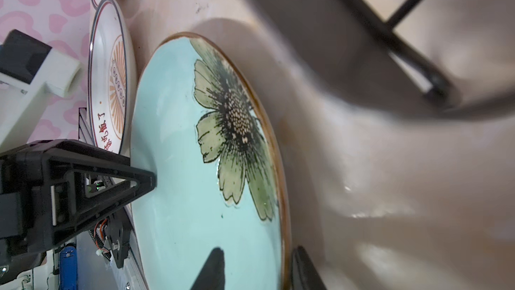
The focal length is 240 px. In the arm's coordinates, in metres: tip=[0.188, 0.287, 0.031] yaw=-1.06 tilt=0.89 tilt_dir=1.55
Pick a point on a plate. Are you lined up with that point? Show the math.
Plate: at (204, 139)
Going straight down, the gripper lands at: (277, 246)
Gap right in the picture ~ -0.071 m
Gap up in the picture ~ 0.036 m
Picture right, in the arm's axes = (cos(yaw), sin(yaw)) = (cos(-1.06), sin(-1.06)) = (0.489, -0.872)
Picture up, in the arm's axes = (-sin(yaw), cos(yaw)) = (0.872, 0.489)
Move = gap right * picture right + gap up * picture up = -0.071 * (0.489, -0.872) + 0.036 * (0.872, 0.489) = (-0.003, 0.080) m
Goal = tip + move = (0.188, 0.287) + (-0.003, 0.080) = (0.185, 0.367) m
Distance to move = sqrt((-0.003)**2 + 0.080**2) = 0.080 m
Lined up (within 0.02 m)? 0.080 >= 0.02, so no
